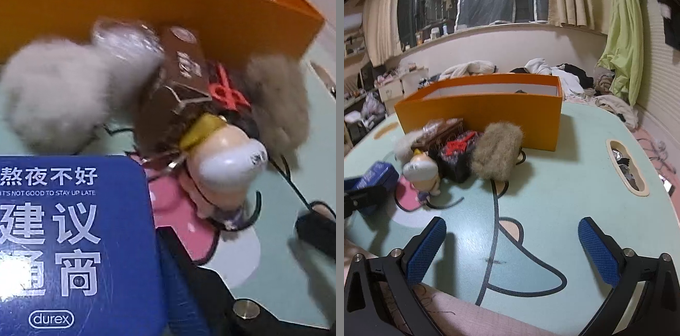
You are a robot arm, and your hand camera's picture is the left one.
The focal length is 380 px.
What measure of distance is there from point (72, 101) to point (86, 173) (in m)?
0.043

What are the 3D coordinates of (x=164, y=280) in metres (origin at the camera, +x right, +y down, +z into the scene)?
(0.000, 0.031, 0.103)

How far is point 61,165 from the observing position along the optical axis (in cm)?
10.9

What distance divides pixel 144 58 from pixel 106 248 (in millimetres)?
97

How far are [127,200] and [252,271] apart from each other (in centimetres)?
8.4

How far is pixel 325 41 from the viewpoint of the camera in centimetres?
90.6

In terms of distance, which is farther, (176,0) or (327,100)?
(327,100)

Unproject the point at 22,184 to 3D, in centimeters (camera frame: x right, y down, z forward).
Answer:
(-4.1, 0.5, 10.2)

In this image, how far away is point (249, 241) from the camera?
175 mm

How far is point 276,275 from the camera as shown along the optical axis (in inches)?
6.69

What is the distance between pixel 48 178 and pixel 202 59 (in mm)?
104

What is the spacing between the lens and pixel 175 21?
0.187 m

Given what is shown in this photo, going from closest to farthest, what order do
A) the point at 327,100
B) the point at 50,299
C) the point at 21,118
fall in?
1. the point at 50,299
2. the point at 21,118
3. the point at 327,100

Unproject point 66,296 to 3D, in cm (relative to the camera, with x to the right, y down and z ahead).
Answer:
(-2.4, 3.3, 9.0)

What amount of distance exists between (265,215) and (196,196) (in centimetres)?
4.9

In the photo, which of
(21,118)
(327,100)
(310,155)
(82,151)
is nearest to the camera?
(21,118)

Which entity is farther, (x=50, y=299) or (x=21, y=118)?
(x=21, y=118)

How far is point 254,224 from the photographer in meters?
0.183

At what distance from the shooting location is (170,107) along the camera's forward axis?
0.155 m

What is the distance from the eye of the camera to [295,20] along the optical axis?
220 millimetres

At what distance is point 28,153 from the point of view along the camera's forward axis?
5.86 inches

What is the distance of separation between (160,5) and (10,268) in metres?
0.142
